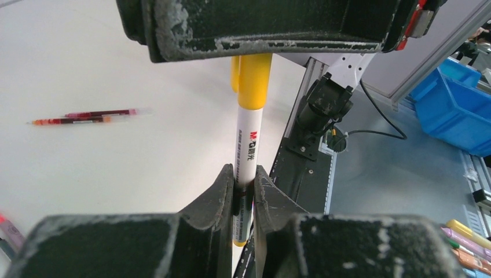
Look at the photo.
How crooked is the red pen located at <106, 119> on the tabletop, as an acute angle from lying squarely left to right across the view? 19 degrees
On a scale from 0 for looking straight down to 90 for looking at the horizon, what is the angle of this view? 41 degrees
